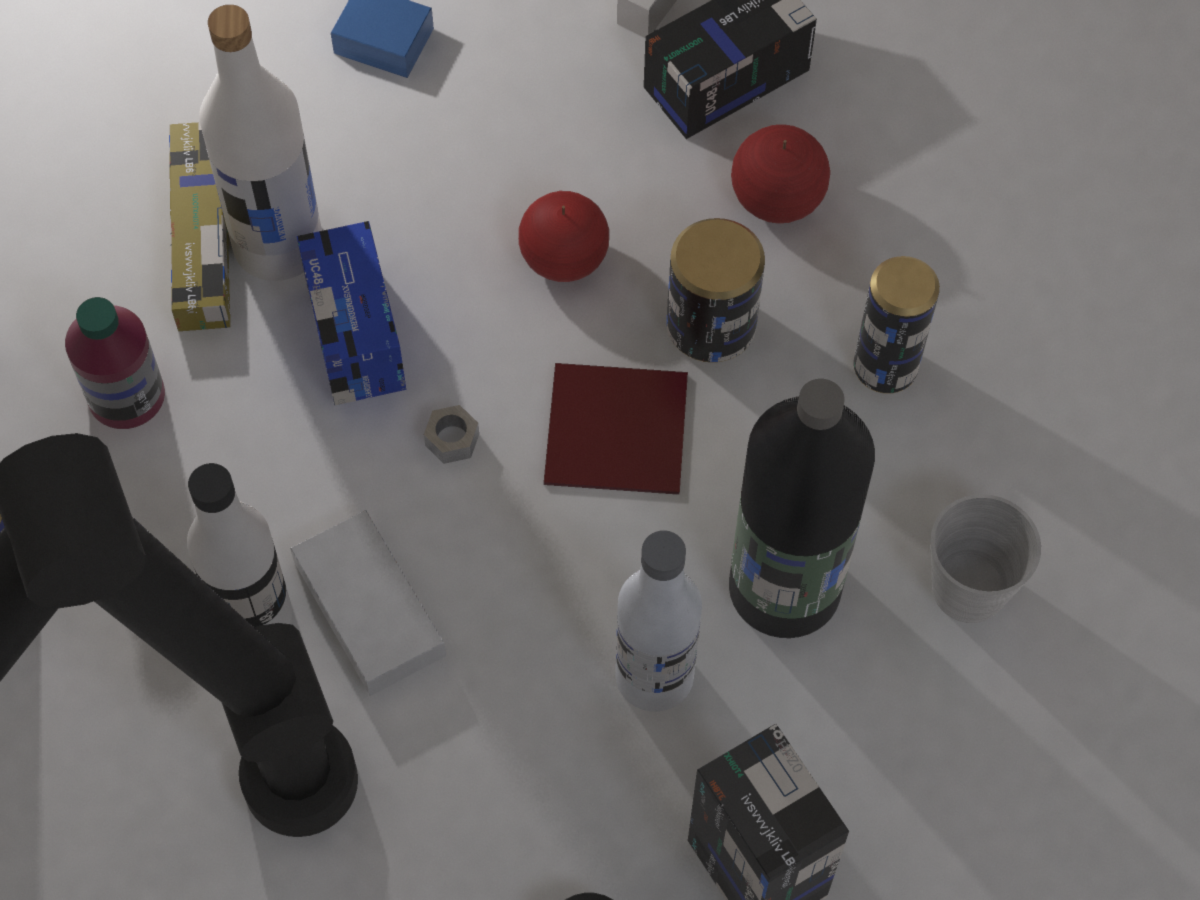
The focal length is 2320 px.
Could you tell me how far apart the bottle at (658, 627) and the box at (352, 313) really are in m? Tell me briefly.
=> distance from the bottle at (658, 627) to the box at (352, 313) is roughly 0.39 m
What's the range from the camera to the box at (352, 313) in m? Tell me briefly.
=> Seen from the camera, the box at (352, 313) lies at a depth of 1.82 m.
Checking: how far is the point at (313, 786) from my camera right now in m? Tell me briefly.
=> The z-distance from the camera to the point at (313, 786) is 1.67 m.
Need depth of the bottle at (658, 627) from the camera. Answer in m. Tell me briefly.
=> The bottle at (658, 627) has a depth from the camera of 1.62 m.
